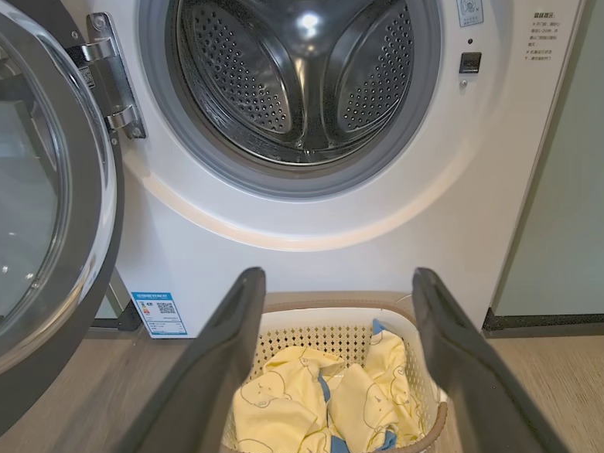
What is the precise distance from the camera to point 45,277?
1.215 feet

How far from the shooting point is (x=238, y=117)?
48.2 cm

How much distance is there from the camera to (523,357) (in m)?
0.64

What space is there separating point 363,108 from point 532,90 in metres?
0.19

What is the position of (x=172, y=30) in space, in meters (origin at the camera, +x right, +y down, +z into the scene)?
(-0.140, -0.213, 0.421)

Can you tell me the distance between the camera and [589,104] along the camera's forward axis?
399mm

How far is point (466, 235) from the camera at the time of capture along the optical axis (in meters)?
0.52

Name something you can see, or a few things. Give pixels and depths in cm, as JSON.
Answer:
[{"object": "metal hinge", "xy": [110, 76], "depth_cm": 44.6}, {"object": "perforated steel drum", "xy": [300, 57], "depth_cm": 43.0}]

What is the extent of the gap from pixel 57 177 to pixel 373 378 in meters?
0.47

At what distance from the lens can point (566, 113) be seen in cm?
40.8

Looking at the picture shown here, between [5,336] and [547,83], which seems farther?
[547,83]

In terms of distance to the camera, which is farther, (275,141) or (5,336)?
(275,141)

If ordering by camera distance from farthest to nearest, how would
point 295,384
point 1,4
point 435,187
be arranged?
point 295,384
point 435,187
point 1,4

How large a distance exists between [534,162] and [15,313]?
1.889 ft

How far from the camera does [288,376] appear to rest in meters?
0.57

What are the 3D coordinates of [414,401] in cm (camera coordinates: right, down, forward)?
(15.5, 24.4, 51.1)

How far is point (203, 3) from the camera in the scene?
1.337ft

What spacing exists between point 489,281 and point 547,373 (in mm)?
213
